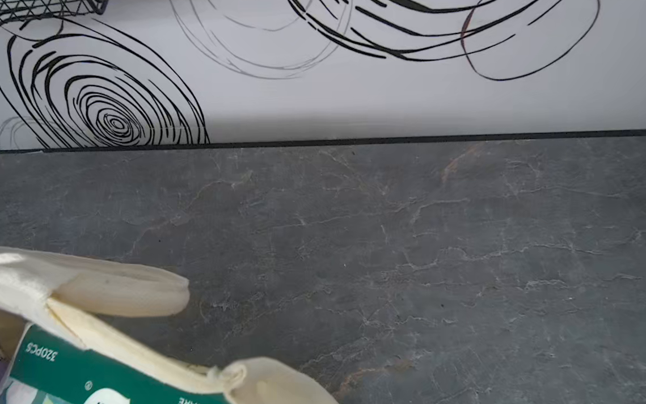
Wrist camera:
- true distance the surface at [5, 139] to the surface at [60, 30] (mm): 290
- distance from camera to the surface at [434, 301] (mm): 411
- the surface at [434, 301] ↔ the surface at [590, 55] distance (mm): 294
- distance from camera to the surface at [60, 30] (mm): 485
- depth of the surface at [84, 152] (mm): 601
